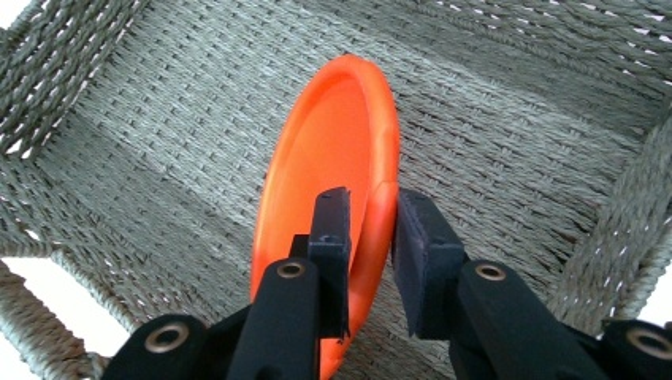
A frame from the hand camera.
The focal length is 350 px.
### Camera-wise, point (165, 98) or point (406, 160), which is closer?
point (406, 160)

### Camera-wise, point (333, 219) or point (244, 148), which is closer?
point (333, 219)

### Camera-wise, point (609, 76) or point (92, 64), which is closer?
point (609, 76)

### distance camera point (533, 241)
194 mm

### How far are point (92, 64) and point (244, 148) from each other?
158 mm

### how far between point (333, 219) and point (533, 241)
159 mm

